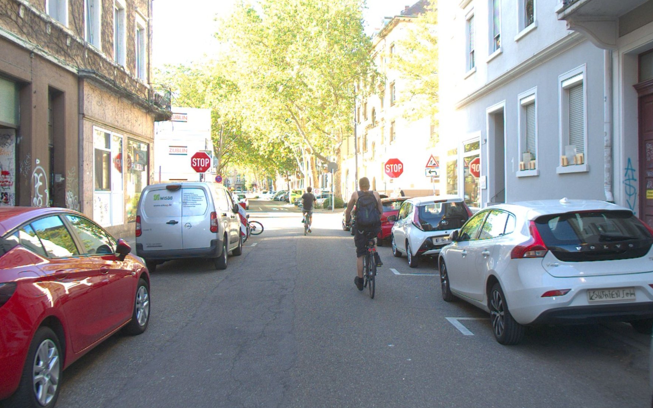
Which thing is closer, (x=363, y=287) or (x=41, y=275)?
(x=41, y=275)

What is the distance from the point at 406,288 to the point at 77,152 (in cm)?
1027

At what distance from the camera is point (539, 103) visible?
1486 cm

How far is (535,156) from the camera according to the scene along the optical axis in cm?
1541

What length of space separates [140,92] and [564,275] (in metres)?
19.2

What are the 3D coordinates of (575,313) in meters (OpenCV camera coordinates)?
(2.37, 1.00, 5.73)

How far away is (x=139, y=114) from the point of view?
2145 centimetres

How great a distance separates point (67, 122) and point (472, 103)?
13.0 metres

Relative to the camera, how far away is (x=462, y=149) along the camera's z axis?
22.1 m

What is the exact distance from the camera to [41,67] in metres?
13.7

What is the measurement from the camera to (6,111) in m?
12.7

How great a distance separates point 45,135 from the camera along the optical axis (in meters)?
14.0

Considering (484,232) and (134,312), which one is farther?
(484,232)

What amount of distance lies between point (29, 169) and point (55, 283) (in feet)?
32.8

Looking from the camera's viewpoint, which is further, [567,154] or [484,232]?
[567,154]

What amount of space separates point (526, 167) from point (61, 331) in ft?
44.5

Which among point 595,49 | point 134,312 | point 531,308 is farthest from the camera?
point 595,49

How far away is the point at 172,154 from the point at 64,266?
164 feet

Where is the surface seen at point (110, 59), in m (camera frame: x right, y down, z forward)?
(-6.68, -4.25, 18.42)

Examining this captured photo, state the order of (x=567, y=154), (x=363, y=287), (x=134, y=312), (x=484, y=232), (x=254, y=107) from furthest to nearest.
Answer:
(x=254, y=107), (x=567, y=154), (x=363, y=287), (x=484, y=232), (x=134, y=312)

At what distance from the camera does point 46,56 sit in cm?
1382

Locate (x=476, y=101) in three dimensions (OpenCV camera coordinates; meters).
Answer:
(5.09, -3.32, 20.24)

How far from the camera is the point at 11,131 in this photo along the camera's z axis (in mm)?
13090
